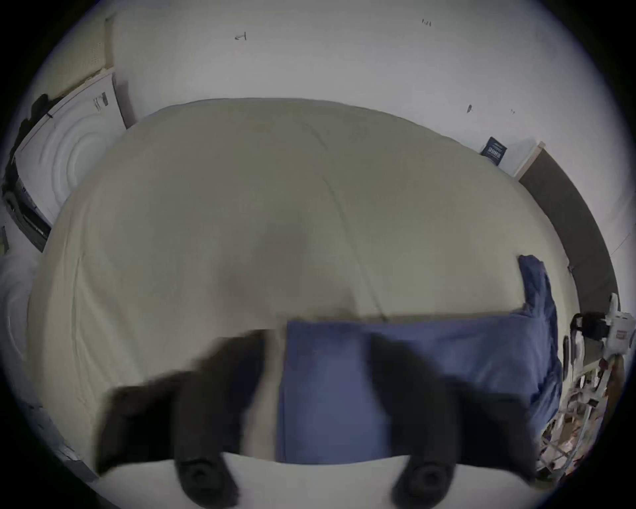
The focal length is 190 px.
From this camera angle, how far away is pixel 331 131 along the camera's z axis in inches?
14.55

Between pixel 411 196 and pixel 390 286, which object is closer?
pixel 390 286

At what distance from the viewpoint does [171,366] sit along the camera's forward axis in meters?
0.119

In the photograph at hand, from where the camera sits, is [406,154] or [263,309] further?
[406,154]

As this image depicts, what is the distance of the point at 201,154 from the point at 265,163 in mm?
135

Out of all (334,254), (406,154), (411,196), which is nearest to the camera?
(334,254)

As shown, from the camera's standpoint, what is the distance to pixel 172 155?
268 millimetres

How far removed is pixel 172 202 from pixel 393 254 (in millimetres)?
308

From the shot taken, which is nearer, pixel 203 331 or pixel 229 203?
pixel 203 331

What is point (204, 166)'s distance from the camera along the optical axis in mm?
254

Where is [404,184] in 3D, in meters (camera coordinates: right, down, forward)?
(0.153, -0.125, 0.295)

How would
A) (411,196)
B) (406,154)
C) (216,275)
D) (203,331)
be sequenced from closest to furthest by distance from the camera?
(203,331), (216,275), (411,196), (406,154)

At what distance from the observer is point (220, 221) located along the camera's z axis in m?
0.203

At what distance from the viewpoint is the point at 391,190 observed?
27.8 centimetres

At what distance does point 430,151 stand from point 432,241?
1.207 feet

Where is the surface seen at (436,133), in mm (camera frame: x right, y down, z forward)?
(482, -497, 562)

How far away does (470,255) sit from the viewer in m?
0.239

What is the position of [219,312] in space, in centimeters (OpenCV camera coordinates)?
(-9.1, 5.3, 15.4)

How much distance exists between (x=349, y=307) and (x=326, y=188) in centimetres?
16.6

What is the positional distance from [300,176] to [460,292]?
28.0cm

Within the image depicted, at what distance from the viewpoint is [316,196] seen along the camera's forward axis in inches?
9.56

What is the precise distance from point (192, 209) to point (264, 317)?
17.2cm

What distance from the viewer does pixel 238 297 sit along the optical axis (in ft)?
0.537
